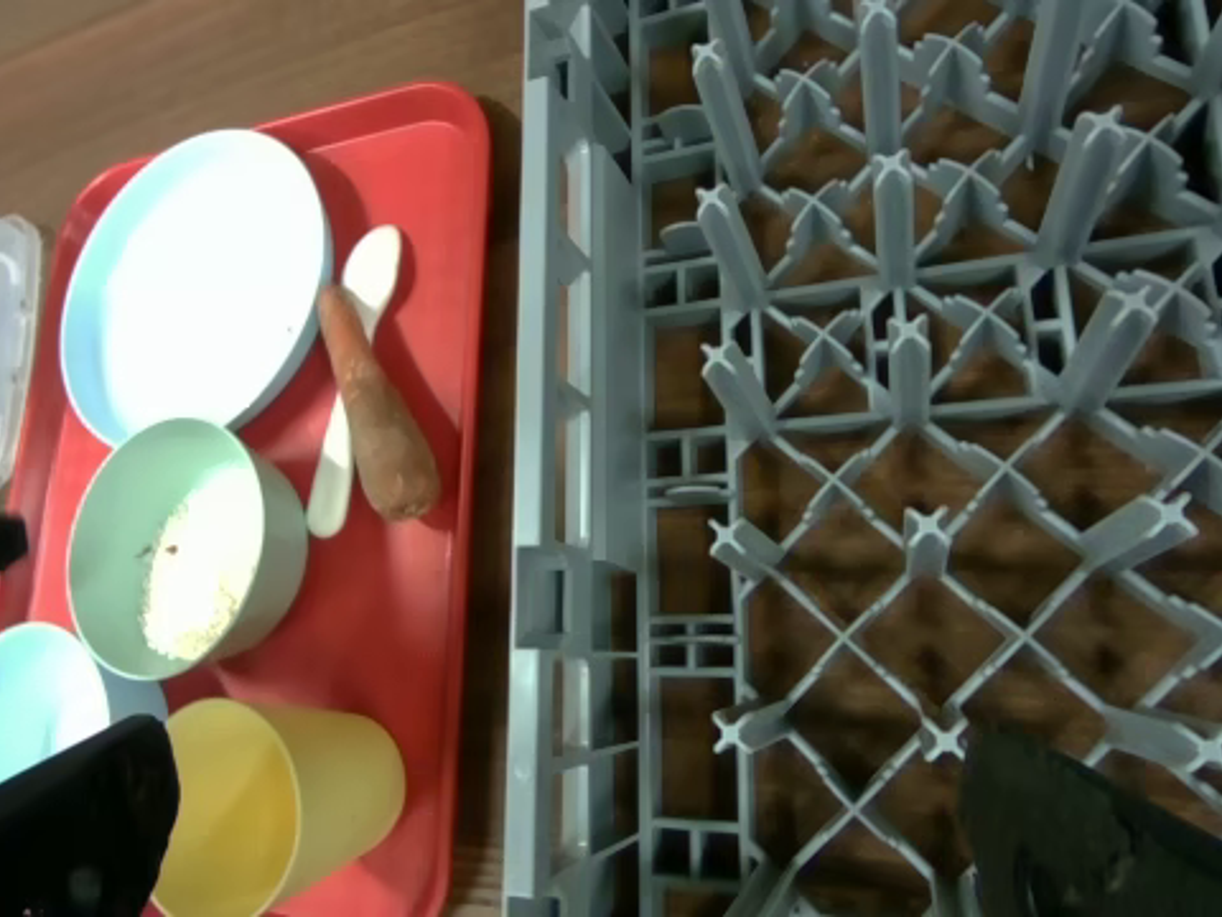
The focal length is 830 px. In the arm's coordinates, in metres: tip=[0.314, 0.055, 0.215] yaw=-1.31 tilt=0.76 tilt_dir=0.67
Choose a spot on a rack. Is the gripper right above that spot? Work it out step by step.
Rack: pixel (910, 383)
Going straight down, the gripper lands at: (780, 703)
Offset right in the picture ≈ 0.049 m
Offset up in the picture ≈ 0.098 m
Picture right, in the arm's axes = (cos(yaw), sin(yaw)) = (cos(-1.31), sin(-1.31)) = (0.258, -0.966)
Picture up, in the arm's axes = (-sin(yaw), cos(yaw)) = (0.966, 0.258)
Move = offset right × picture right + offset up × picture up = 0.049 × (0.258, -0.966) + 0.098 × (0.966, 0.258) = (0.107, -0.022) m
New position = tip + move = (0.314, 0.055) + (0.107, -0.022) = (0.421, 0.033) m
Length of the move = √(0.107² + (-0.022)²) = 0.109 m
Lined up (within 0.02 m)? 0.109 ≥ 0.02, so no
